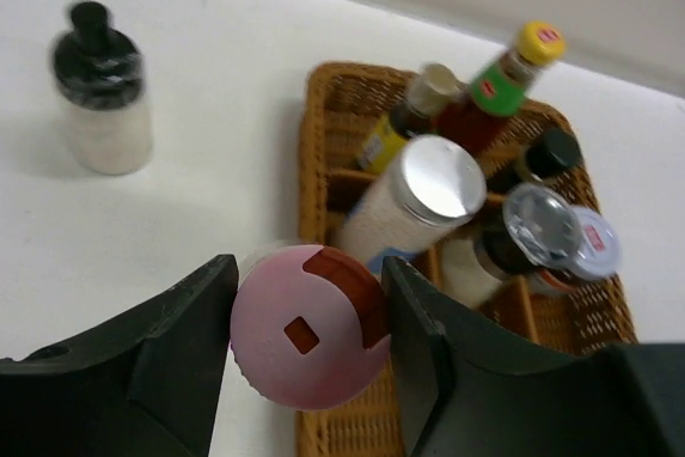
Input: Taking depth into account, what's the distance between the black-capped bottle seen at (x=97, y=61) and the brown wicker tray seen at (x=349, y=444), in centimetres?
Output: 31.4 cm
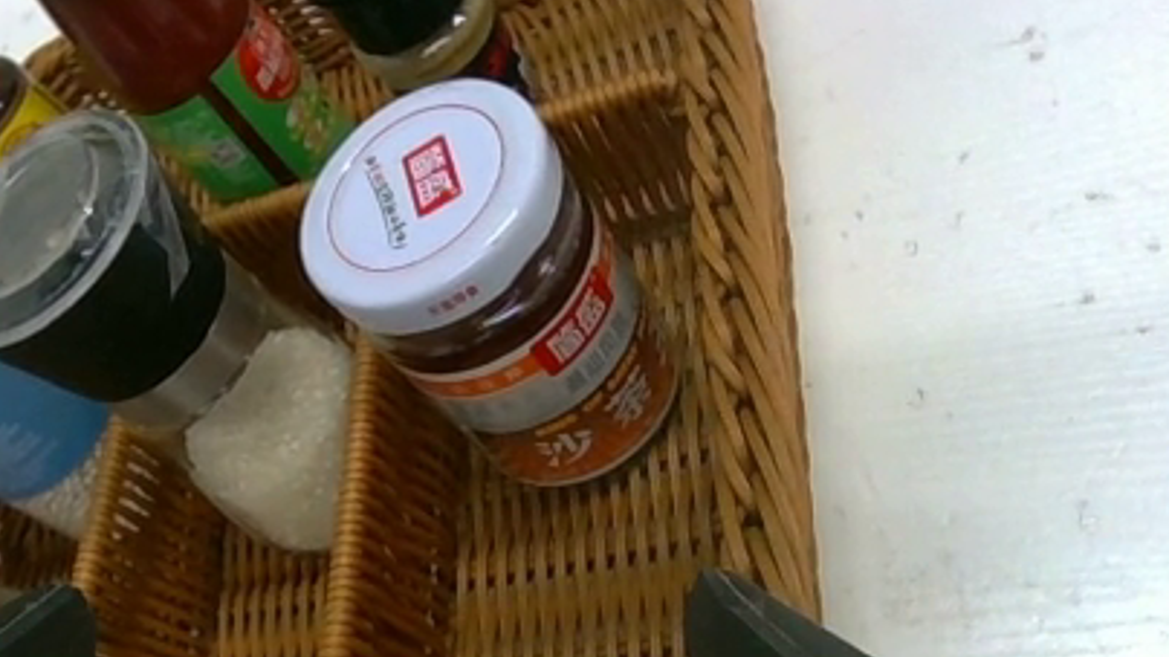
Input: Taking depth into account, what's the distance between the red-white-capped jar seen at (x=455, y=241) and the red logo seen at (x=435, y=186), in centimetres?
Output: 1.7 cm
